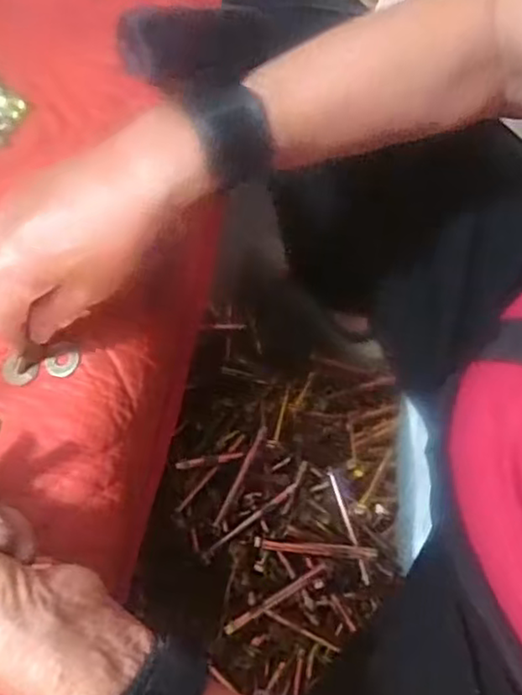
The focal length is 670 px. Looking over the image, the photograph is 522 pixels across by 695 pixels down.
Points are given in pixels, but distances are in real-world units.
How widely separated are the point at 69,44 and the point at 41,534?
379 mm

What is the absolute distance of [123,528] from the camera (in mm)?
381

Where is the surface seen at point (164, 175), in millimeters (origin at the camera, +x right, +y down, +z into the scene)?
(-45, -80, 309)

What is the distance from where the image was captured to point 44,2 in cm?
54.5

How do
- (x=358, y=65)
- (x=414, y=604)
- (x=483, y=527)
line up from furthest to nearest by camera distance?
(x=414, y=604) > (x=483, y=527) > (x=358, y=65)

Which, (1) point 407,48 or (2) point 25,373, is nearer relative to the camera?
(1) point 407,48

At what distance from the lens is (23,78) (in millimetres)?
508

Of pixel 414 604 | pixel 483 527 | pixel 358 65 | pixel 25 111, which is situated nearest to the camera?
pixel 358 65

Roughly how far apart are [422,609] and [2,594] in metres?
0.24

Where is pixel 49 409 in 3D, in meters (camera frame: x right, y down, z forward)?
(-0.123, 0.036, 0.388)

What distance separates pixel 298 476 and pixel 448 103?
1.279 feet

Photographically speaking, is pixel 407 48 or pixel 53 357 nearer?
pixel 407 48

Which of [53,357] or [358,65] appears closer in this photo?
[358,65]

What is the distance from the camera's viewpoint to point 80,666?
0.26m

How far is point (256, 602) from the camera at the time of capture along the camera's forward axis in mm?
594

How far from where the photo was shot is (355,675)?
1.249 feet

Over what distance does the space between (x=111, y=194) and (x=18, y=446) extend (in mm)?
158

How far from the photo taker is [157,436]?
41.2cm

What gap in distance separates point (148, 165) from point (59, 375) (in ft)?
0.50

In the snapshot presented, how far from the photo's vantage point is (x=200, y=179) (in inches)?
12.20

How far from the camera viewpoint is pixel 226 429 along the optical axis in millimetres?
663

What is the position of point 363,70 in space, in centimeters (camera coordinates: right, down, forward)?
(4.8, -13.0, 31.0)

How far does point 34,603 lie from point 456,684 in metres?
0.23
